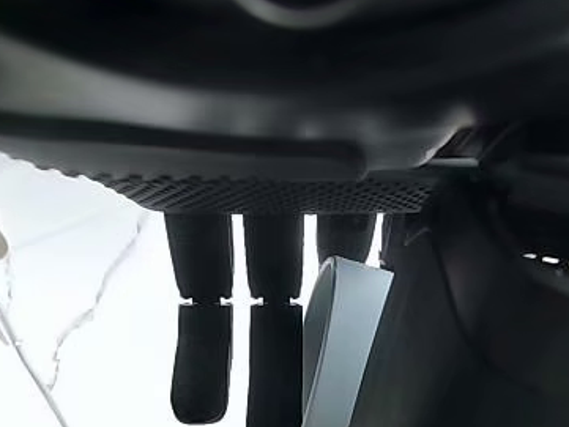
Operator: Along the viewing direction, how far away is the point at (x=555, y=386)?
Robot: Estimated at 5.5 centimeters.
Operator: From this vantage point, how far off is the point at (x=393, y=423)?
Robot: Maybe 7.4 centimeters.
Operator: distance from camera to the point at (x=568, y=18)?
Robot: The depth is 4.6 centimeters.
